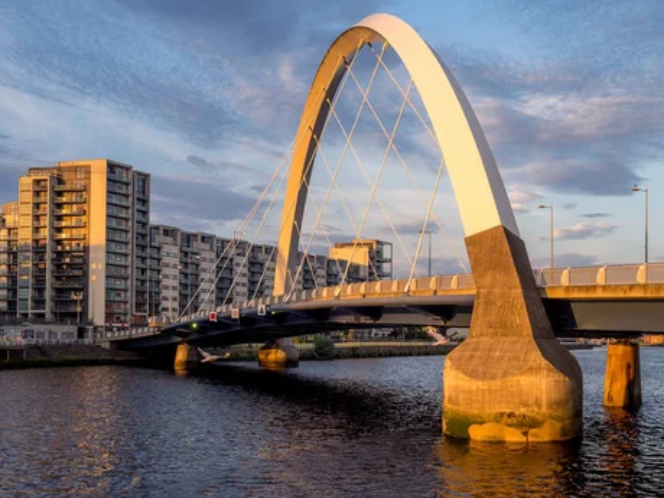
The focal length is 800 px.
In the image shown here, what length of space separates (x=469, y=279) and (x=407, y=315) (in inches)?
417

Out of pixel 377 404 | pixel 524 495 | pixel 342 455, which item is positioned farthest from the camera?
pixel 377 404

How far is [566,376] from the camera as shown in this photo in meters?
35.9

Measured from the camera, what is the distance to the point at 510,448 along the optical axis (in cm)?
3527

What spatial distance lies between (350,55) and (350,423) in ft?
123

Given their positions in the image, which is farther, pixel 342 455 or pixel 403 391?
pixel 403 391

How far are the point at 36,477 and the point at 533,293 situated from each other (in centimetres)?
2336

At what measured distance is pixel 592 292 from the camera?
37.2m

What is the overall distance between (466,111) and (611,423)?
19.5m

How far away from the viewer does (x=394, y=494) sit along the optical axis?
90.0 ft

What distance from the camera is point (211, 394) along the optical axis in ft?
215

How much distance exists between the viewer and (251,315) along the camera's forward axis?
7781 centimetres

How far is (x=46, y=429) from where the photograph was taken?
43528mm

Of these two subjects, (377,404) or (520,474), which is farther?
(377,404)

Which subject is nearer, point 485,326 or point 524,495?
point 524,495

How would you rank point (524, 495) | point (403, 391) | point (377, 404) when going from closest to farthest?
1. point (524, 495)
2. point (377, 404)
3. point (403, 391)

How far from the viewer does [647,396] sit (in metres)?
65.1

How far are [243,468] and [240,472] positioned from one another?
0.96m

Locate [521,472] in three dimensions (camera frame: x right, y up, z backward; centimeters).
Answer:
(725, -855, -3036)

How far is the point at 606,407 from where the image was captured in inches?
2100

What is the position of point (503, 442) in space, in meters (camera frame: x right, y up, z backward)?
(7.80, -8.82, -36.27)

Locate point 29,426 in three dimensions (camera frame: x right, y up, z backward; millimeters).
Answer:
(-16723, -9823, -44325)

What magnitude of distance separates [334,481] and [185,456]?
839cm
